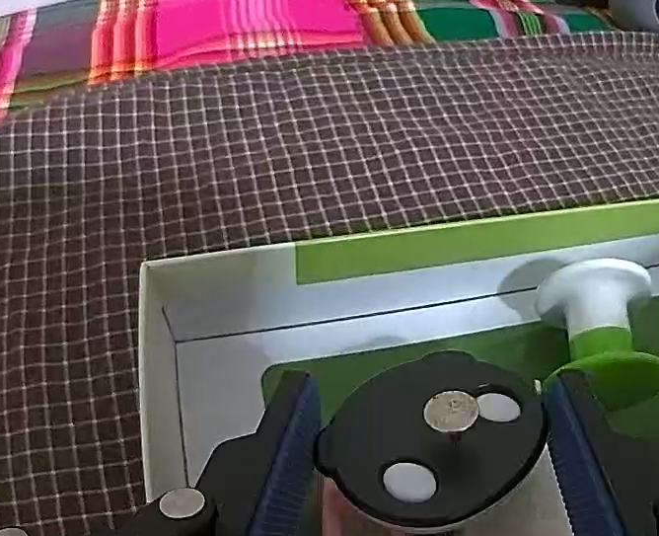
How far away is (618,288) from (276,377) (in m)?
0.09

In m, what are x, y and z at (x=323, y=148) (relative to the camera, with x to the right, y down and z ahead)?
(-0.003, -0.041, 0.209)

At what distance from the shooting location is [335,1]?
27.8 centimetres

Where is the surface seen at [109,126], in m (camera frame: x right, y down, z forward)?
(-0.080, -0.049, 0.204)

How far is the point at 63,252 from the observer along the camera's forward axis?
0.18 metres

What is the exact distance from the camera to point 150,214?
0.618 feet

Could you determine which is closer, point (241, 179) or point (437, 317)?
point (437, 317)

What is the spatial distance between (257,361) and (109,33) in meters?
0.18

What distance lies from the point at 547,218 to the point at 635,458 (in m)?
0.08

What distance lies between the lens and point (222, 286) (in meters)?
0.15

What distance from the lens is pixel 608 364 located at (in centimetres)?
13.1

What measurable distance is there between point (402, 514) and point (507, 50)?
0.724ft

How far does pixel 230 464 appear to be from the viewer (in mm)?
92

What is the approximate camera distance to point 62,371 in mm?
155

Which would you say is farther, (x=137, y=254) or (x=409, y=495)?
(x=137, y=254)

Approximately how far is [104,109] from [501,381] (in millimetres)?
169

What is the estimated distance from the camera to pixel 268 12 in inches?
10.47

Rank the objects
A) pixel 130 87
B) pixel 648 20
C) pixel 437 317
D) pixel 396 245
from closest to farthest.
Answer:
pixel 396 245
pixel 437 317
pixel 130 87
pixel 648 20

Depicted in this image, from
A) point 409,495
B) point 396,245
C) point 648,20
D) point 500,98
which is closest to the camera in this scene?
point 409,495

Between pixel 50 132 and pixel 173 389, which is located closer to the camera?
pixel 173 389

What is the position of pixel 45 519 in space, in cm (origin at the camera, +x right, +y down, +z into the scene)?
(-7.2, 6.2, 13.1)

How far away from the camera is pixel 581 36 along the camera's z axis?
0.26 meters

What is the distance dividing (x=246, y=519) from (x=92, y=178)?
0.15 meters
